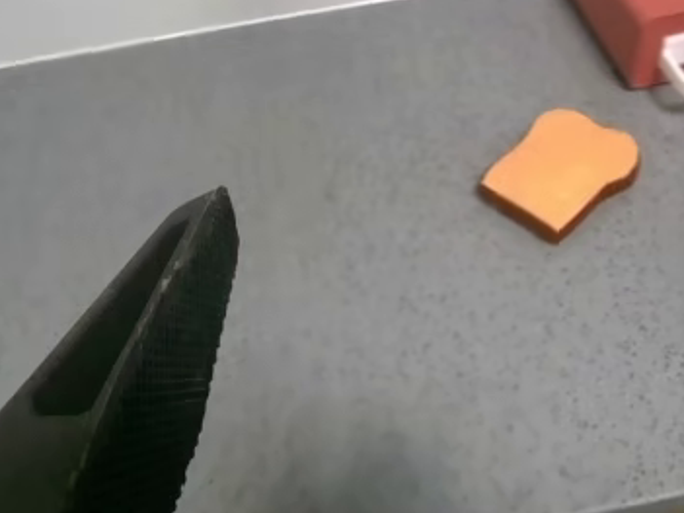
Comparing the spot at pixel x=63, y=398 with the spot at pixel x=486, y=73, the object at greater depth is the spot at pixel x=486, y=73.
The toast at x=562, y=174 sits 0.476 m from the camera.
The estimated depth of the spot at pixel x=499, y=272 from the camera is 0.463 m.
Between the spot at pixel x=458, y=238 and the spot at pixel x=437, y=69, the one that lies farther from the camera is the spot at pixel x=437, y=69.
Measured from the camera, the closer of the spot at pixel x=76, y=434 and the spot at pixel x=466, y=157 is the spot at pixel x=76, y=434.
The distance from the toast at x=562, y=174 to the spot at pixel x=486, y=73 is 0.168 m.
